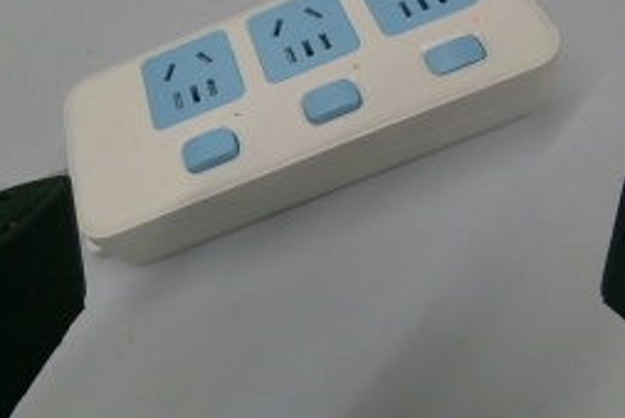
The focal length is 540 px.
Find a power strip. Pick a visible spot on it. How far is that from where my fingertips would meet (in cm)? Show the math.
Where the fingertips would meet: pixel (351, 197), depth ~ 11.2 cm
Power strip: pixel (374, 68), depth ~ 17.7 cm
Ahead = object depth - fingertip depth = 17.7 - 11.2 = 6.5 cm
Right of the fingertips ~ 1.3 cm
Down from the fingertips ~ -4.2 cm
Total distance = sqrt(ahead**2 + right**2 + down**2) = sqrt(6.5**2 + 1.3**2 + (-4.2)**2) = 7.8 cm
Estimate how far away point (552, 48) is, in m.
0.17
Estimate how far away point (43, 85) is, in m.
0.25
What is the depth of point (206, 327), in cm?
18.0
